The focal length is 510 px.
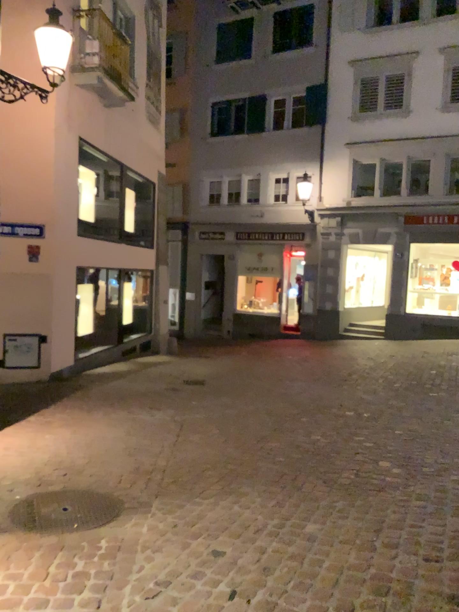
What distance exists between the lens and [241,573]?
7.92 feet

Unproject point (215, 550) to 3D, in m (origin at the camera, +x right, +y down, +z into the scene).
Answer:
(-0.07, 1.29, 2.64)

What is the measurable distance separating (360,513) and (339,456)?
111 centimetres

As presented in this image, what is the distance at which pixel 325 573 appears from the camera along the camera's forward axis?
2357 mm

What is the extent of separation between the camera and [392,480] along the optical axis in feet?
11.4

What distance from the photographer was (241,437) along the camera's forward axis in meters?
4.79

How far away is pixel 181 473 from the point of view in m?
3.85

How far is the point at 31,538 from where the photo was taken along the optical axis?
2.79 m

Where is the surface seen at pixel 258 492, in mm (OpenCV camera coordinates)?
(197, 1282, 3396)

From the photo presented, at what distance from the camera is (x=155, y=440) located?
477 centimetres

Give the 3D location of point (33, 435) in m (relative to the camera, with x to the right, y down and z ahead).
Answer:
(-1.81, 1.26, 4.75)

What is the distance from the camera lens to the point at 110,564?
2543mm

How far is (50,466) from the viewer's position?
396 centimetres

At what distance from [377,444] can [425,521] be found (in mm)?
1478
